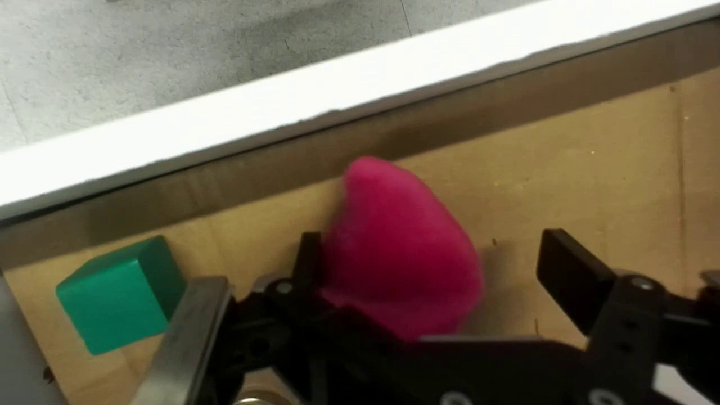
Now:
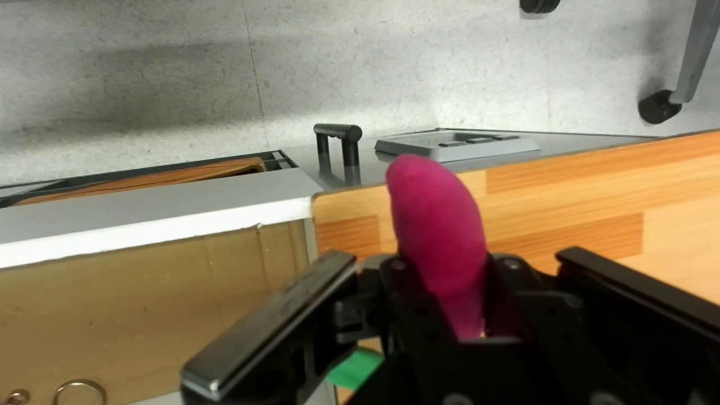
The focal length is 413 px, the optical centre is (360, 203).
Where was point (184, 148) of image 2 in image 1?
hidden
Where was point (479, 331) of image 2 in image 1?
on the gripper
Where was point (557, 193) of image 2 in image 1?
out of view
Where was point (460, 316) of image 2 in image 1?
on the gripper
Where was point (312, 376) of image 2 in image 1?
on the gripper
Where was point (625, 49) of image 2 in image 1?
out of view
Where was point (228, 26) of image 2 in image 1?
out of view
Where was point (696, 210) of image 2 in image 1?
out of view
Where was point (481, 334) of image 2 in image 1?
on the gripper
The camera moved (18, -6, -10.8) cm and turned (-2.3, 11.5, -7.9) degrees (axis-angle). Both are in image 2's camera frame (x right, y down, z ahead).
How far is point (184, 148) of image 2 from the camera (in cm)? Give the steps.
Match in image 1: hidden, so can't triangulate
Depth ≈ 77.5 cm
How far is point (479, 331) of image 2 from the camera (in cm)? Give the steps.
Match in image 1: it moves with the camera, so can't triangulate
Depth ≈ 13.1 cm
